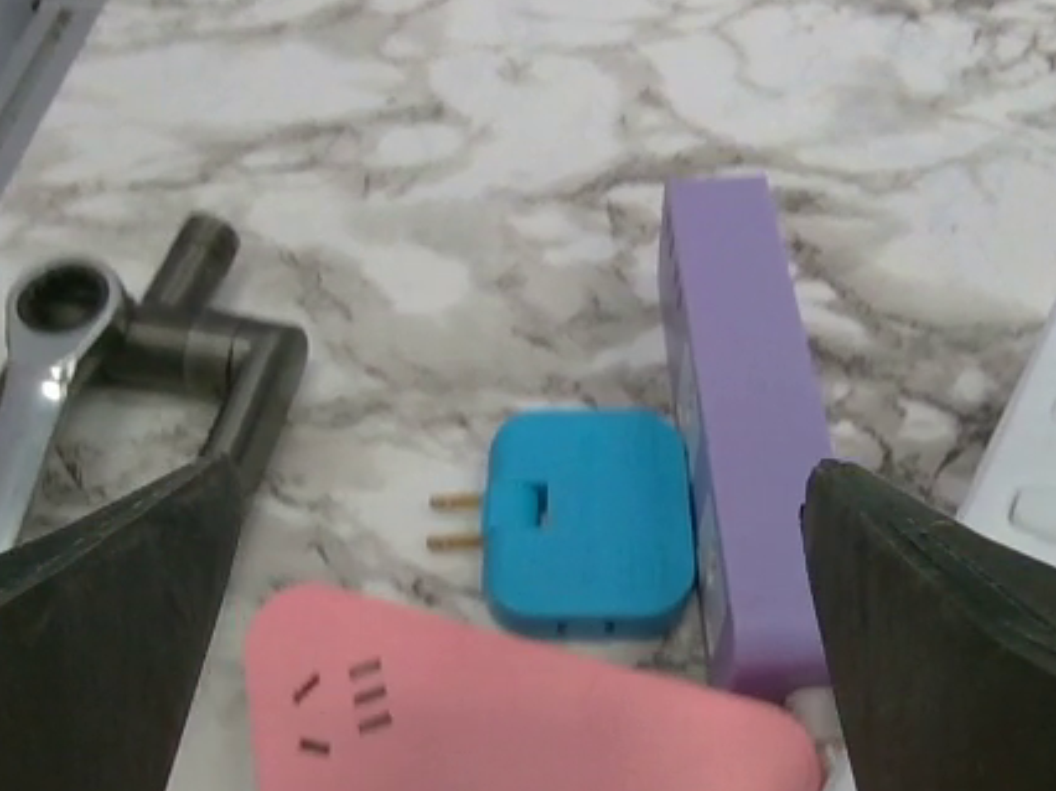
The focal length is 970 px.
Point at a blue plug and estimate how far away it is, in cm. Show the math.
Pixel: (588, 521)
Opposite edges: (587, 407), (587, 640)
Size in the image = 640 - 407 = 233 px
Physical size: about 6.7 cm
Distance from the camera = focal length * physical size / size in the image = 970 * 6.7 / 233 = 27.9 cm
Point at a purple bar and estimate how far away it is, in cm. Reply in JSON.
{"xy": [739, 412], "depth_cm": 24.6}
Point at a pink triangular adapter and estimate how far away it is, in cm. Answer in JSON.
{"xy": [509, 779], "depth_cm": 20.1}
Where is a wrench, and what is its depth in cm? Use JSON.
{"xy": [33, 395], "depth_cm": 26.8}
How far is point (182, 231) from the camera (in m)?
0.321
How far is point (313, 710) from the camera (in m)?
0.217
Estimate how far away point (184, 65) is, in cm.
41.6
